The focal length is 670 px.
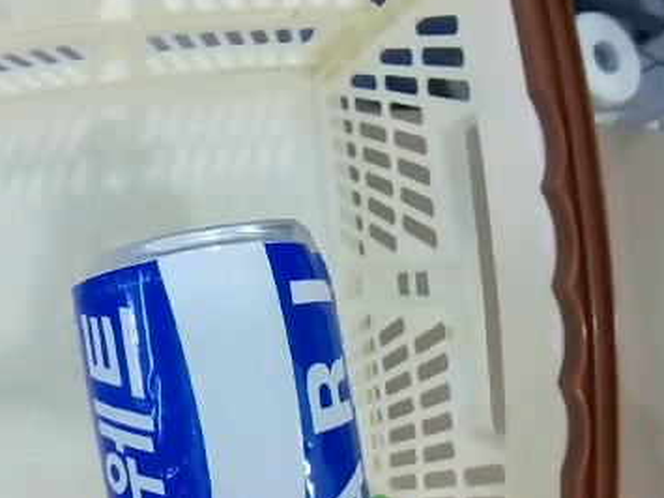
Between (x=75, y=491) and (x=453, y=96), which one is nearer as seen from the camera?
(x=453, y=96)

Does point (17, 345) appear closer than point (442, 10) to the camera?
No

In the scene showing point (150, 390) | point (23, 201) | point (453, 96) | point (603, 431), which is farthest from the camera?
point (23, 201)

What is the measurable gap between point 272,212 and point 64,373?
0.14 metres

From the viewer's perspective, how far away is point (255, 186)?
35.1 cm

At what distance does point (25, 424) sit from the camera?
1.007ft

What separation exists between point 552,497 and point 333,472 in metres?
0.12

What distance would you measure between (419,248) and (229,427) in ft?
0.60

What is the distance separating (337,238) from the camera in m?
0.36

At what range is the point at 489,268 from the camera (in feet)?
0.73

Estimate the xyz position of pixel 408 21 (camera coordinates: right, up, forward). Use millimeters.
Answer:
(31, 89, 253)

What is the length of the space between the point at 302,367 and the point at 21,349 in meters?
0.25

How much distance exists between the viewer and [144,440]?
102mm

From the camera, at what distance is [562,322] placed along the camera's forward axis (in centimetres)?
18.6

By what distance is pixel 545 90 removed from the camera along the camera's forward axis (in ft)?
0.60

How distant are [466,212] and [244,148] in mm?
154

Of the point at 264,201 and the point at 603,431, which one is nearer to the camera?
the point at 603,431

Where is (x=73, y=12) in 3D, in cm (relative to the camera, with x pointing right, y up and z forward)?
(-10.1, 10.0, 25.1)

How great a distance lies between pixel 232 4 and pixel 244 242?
203 millimetres

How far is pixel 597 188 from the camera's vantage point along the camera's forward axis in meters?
0.18

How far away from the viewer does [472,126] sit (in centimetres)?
22.2

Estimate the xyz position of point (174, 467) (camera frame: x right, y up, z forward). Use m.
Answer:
(-0.025, -0.034, 0.100)

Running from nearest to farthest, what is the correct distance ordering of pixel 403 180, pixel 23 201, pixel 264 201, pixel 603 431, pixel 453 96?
pixel 603 431
pixel 453 96
pixel 403 180
pixel 23 201
pixel 264 201
